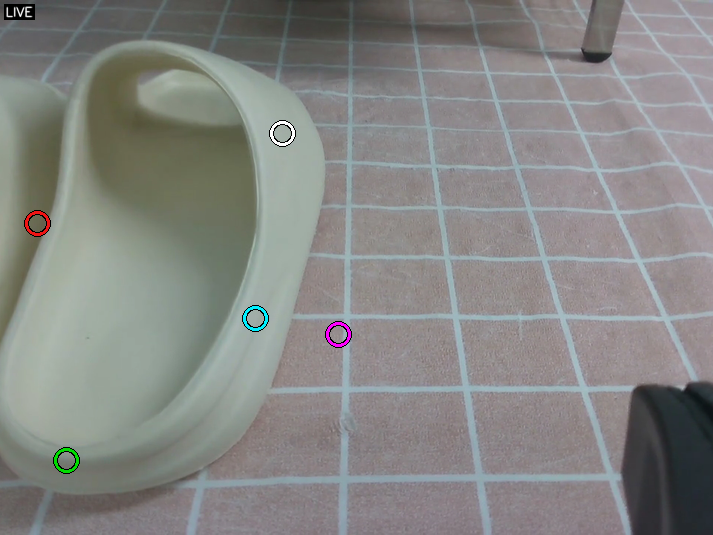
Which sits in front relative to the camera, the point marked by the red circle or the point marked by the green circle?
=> The point marked by the green circle sits closer.
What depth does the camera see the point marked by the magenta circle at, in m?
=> Depth: 0.299 metres.
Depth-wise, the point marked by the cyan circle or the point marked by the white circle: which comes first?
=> That's the point marked by the cyan circle.
